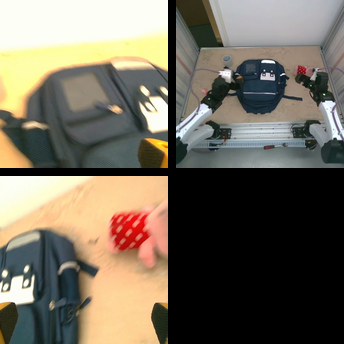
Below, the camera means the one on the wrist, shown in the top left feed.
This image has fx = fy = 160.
1. On which side, left or right, of the fingers is the small top pocket at x=84, y=92?
right
2. Would a 50 centimeters advance of the TCP along its approach vector fall short of the small top pocket at x=84, y=92? (Y/N)
N.
